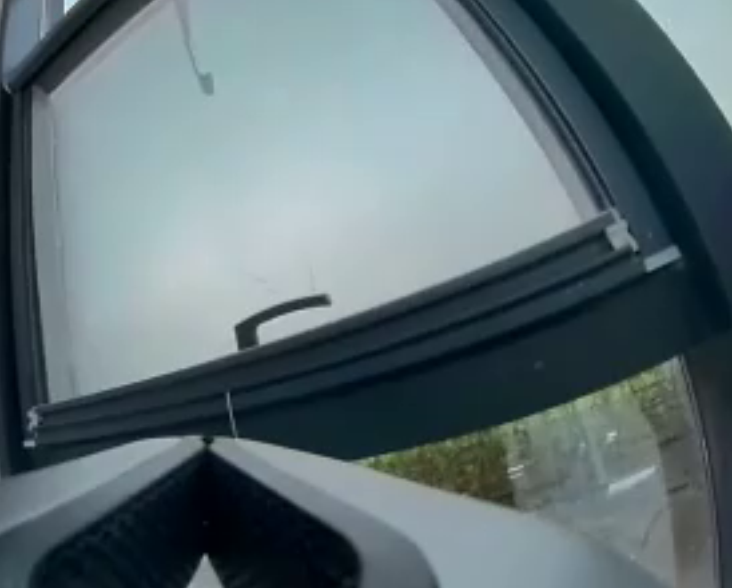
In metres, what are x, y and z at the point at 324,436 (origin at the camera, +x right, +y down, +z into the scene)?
(-0.033, 0.132, 0.373)

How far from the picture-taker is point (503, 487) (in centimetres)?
38.7

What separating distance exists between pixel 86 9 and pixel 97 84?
0.15 m

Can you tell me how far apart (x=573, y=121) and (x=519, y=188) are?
8.9 centimetres

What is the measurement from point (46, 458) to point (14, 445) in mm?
65

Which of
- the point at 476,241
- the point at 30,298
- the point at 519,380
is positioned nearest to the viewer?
the point at 519,380

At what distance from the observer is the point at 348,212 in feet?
1.50

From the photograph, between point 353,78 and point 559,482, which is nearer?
point 559,482

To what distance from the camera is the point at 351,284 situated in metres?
0.45

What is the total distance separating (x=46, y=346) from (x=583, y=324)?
2.334ft

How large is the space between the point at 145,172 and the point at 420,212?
0.42 meters

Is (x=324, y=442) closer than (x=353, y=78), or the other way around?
(x=324, y=442)

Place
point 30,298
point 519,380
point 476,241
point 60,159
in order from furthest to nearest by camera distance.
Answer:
point 60,159, point 30,298, point 476,241, point 519,380

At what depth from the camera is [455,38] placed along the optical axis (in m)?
0.44

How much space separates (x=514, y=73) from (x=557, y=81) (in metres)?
0.05

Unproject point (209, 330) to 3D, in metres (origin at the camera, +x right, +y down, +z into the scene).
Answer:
(-0.193, 0.050, 0.485)

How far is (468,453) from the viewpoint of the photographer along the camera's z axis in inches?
15.11

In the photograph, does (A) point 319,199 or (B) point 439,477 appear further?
(A) point 319,199

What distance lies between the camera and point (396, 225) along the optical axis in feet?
1.45

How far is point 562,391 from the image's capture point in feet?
1.10

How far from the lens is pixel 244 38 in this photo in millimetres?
516

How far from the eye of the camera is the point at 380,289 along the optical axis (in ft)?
1.44

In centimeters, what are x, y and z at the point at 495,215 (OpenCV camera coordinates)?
(13.2, -7.6, 41.9)
